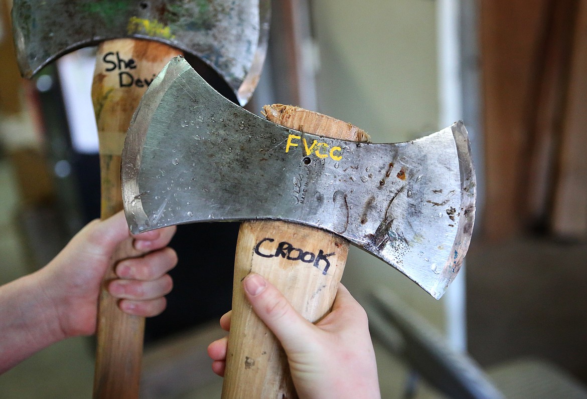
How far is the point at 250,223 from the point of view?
55 centimetres

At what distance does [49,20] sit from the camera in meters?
0.69

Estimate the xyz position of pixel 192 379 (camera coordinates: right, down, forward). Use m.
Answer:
(-0.42, 0.75, 1.71)

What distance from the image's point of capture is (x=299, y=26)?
156 cm

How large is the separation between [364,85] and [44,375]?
1731 millimetres

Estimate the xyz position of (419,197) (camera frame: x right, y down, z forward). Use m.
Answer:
(0.16, 0.00, 0.53)

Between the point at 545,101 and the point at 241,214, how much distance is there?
10.5 ft

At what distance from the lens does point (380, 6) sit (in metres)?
1.40

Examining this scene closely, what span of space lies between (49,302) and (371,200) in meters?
0.69

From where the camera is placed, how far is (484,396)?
4.05 feet

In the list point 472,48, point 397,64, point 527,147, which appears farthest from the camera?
point 527,147

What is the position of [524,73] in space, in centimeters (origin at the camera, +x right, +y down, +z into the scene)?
(164, -89, 294)

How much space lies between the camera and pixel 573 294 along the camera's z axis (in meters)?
2.52

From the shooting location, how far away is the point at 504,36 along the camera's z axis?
9.19ft

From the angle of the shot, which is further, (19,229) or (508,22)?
(508,22)

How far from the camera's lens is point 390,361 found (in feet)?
6.25

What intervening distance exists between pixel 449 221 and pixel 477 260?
2.68 metres

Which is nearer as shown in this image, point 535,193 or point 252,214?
point 252,214

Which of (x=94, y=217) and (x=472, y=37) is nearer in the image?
(x=94, y=217)

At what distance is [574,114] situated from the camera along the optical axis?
111 inches

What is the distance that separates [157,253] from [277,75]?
1026 mm

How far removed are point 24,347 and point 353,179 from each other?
2.41 feet

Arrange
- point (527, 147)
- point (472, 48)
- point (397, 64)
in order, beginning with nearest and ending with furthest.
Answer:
1. point (397, 64)
2. point (472, 48)
3. point (527, 147)
